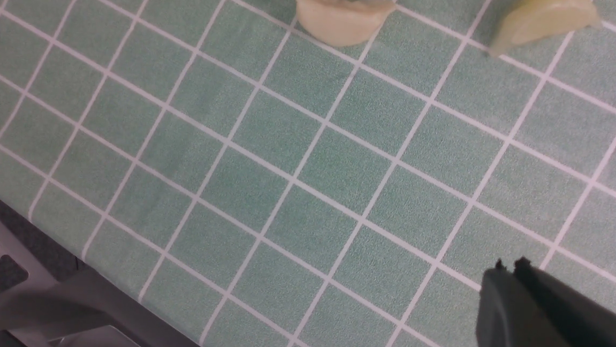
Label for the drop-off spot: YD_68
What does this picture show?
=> It shows a green surface with a grid of pale lines, two pale objects near the top edge, and dark shapes at the lower corners.
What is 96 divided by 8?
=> 96 divided by 8 is 12.
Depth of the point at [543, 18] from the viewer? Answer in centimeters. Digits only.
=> 25.1
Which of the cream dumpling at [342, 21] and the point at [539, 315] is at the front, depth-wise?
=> point at [539, 315]
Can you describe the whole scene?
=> A green surface marked with a grid of pale lines fills most of the view, running diagonally across it. Two pale, rounded objects sit near the top edge, one cream or peach and the other yellowish. Dark shapes show in the lower left and lower right corners.
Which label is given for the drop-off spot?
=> The label for the drop-off spot is YD_68.
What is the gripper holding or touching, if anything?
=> Nothing that can be seen
